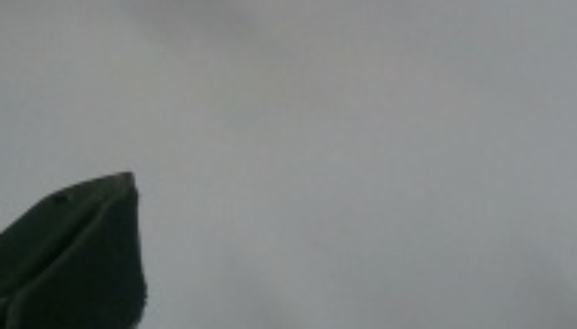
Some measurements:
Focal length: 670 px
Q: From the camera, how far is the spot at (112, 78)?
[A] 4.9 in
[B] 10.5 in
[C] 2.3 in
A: [B] 10.5 in
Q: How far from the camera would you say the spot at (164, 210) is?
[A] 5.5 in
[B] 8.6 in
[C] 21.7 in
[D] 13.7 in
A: [B] 8.6 in
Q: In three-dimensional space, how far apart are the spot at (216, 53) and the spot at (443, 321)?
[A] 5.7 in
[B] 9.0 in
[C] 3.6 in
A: [A] 5.7 in
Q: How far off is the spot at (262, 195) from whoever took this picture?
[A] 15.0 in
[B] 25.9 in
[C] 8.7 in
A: [C] 8.7 in
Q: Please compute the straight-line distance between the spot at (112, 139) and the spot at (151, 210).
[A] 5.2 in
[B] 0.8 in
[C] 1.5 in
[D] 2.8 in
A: [C] 1.5 in
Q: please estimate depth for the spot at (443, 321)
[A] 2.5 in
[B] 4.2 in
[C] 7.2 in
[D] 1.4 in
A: [C] 7.2 in
